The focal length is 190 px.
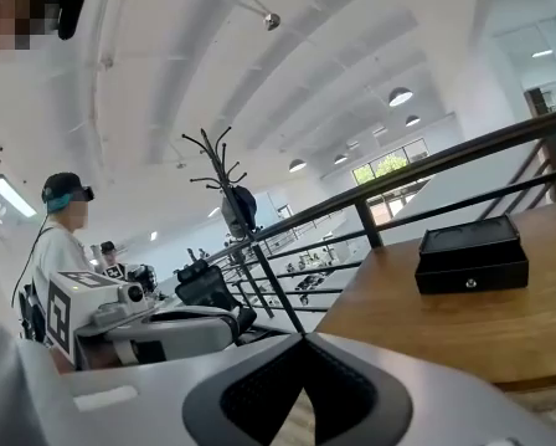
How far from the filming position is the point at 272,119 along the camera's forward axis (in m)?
4.530

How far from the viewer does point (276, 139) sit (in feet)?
17.883

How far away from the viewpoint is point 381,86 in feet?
12.577

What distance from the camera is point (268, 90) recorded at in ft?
11.654

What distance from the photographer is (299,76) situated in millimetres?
3352

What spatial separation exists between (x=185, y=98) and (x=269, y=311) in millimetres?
3668

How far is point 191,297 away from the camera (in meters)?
1.770

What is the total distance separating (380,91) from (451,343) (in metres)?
5.798

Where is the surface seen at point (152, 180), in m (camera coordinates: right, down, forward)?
(-3.022, -1.047, 4.180)

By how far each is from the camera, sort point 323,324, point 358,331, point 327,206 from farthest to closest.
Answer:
point 327,206
point 323,324
point 358,331

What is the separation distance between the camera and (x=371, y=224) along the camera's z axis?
2.921ft

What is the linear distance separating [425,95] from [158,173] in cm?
727.4

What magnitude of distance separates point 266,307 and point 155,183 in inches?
161.69

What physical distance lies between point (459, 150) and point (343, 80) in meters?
4.309

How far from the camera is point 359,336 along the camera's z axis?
33.9 centimetres

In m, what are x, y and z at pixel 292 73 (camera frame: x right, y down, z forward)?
(0.195, -2.952, 3.257)

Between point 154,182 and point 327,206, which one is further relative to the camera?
point 154,182

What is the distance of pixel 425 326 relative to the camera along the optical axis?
0.260 meters

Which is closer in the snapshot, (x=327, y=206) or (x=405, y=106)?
(x=327, y=206)

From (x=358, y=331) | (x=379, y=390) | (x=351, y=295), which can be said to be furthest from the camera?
(x=351, y=295)

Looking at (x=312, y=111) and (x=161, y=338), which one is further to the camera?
(x=312, y=111)

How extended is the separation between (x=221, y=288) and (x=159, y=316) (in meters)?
1.856

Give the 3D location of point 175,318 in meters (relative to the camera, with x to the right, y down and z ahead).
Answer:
(-0.106, 0.093, 0.167)
